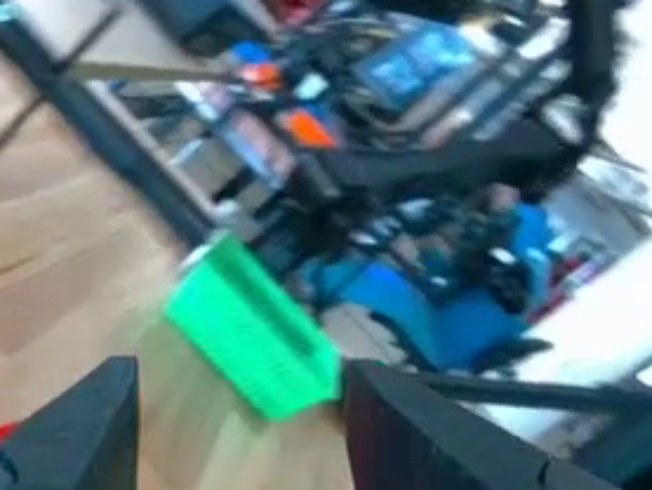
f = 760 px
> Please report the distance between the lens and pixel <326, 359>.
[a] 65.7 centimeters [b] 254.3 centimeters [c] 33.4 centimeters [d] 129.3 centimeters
[a] 65.7 centimeters
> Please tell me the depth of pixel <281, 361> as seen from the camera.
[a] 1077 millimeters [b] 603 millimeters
[b] 603 millimeters
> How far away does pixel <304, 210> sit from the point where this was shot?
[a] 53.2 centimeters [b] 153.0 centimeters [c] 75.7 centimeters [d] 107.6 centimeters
[c] 75.7 centimeters
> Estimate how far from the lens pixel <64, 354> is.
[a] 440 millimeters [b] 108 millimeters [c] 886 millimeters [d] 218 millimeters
[a] 440 millimeters
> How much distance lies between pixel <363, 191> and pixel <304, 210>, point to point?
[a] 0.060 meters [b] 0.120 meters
[a] 0.060 meters
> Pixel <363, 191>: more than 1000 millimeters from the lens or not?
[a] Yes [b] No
[b] No
